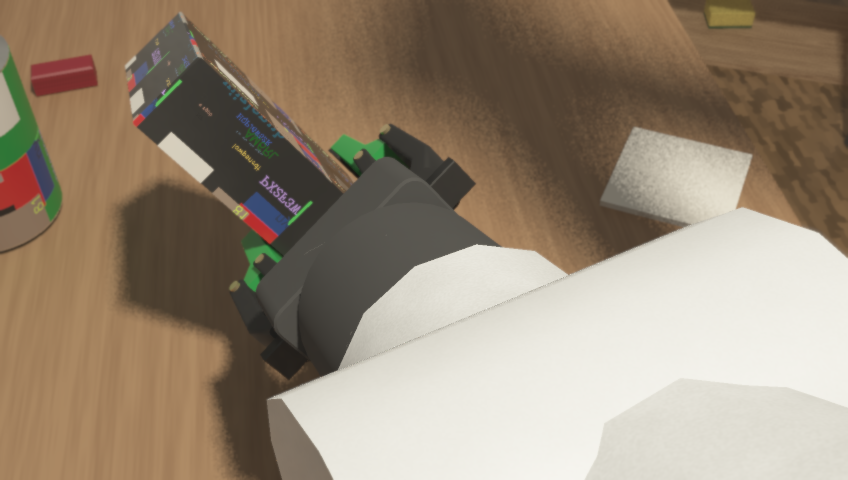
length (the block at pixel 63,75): 41mm.
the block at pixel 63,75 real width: 21mm.
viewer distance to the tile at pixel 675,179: 599mm.
